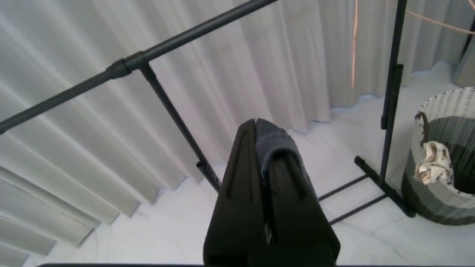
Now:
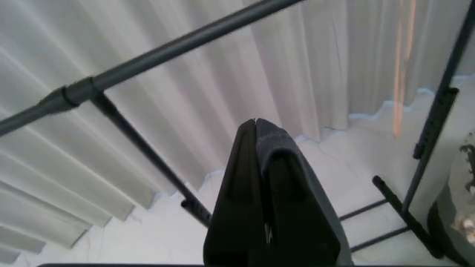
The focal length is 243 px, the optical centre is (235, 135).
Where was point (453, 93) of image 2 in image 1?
[400, 68]
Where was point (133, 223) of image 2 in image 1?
[140, 219]
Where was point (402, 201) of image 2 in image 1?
[379, 173]
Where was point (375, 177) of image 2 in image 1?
[356, 157]
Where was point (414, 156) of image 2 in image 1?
[381, 127]
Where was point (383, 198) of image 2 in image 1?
[364, 174]
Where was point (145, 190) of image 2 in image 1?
[150, 186]
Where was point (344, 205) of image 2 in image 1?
[332, 183]
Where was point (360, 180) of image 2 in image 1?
[344, 162]
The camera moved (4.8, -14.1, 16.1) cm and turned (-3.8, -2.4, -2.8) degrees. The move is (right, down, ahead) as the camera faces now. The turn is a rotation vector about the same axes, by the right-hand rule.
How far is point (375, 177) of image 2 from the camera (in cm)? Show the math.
In image 1: (356, 157)
Lens distortion: small
Corrected for the turn = (356, 157) rotated by (3.8, 2.4, 2.8) degrees = (368, 147)
Parallax in y = 147 - 177 = -30 px
Pixels from centre = 147 - 135 = 12 px
Depth = (focal length × move down - pixels from centre × move ahead) / parallax = (243 × (-14.1) - 12 × 16.1) / (-30) = (-3426.3 - 193.2) / (-30) = -3619.5 / (-30) = 120.7 cm
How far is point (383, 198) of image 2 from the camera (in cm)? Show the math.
In image 1: (364, 174)
Lens distortion: small
Corrected for the turn = (364, 174) rotated by (3.8, 2.4, 2.8) degrees = (374, 165)
Parallax in y = 165 - 198 = -33 px
Pixels from centre = 165 - 135 = 30 px
Depth = (focal length × move down - pixels from centre × move ahead) / parallax = (243 × (-14.1) - 30 × 16.1) / (-33) = (-3426.3 - 483) / (-33) = -3909.3 / (-33) = 118.5 cm
